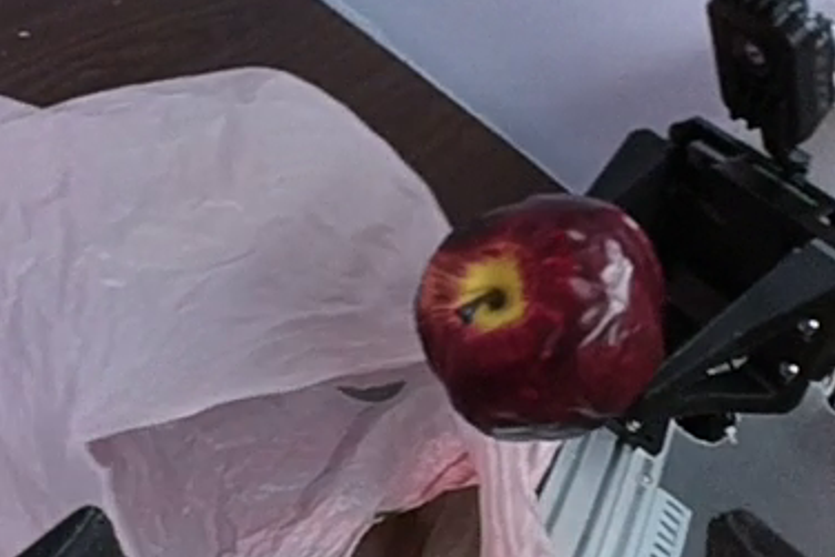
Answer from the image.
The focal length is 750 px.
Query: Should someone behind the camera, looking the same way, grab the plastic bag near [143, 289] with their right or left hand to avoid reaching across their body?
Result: left
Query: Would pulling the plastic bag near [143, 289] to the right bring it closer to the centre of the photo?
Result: yes
